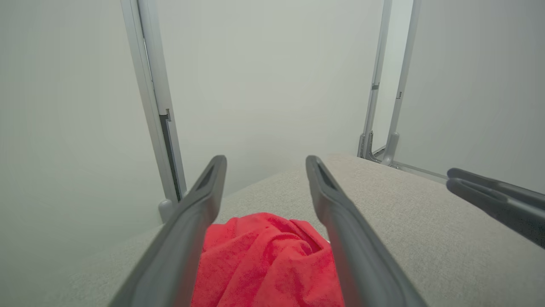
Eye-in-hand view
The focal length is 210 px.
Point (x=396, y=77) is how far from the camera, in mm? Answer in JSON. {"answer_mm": 1122}
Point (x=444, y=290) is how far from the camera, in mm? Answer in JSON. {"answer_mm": 231}
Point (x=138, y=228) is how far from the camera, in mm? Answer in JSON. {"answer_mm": 575}
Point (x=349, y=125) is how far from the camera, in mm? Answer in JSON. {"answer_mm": 1102}
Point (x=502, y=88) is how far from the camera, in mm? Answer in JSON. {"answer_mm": 823}
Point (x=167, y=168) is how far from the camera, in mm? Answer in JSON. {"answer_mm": 581}
